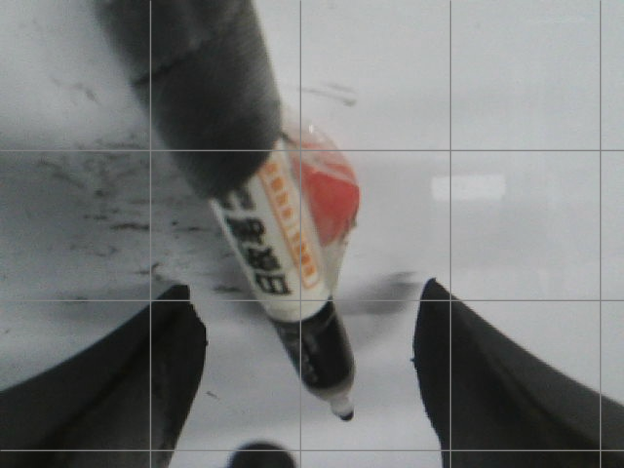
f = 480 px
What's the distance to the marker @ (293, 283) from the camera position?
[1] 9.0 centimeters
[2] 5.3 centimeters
[1] 9.0 centimeters
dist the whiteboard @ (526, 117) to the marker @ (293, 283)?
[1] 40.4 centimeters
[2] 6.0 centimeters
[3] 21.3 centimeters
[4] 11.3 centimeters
[2] 6.0 centimeters
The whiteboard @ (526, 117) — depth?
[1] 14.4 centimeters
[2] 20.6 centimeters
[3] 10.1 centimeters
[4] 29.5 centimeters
[3] 10.1 centimeters
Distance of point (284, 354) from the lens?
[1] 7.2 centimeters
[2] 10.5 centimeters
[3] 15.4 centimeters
[3] 15.4 centimeters
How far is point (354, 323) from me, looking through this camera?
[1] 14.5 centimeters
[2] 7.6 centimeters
[1] 14.5 centimeters
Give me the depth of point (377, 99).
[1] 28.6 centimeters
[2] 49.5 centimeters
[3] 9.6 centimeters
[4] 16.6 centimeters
[3] 9.6 centimeters
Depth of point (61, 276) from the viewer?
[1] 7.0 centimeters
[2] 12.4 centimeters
[2] 12.4 centimeters
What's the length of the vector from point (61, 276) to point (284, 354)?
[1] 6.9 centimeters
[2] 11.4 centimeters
[1] 6.9 centimeters
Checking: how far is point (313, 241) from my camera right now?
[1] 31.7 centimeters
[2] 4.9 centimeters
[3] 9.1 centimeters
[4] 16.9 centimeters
[3] 9.1 centimeters
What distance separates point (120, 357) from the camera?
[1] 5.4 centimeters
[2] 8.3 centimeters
[2] 8.3 centimeters
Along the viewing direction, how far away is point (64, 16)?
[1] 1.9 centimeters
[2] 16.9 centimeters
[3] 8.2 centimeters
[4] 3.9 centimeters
[3] 8.2 centimeters
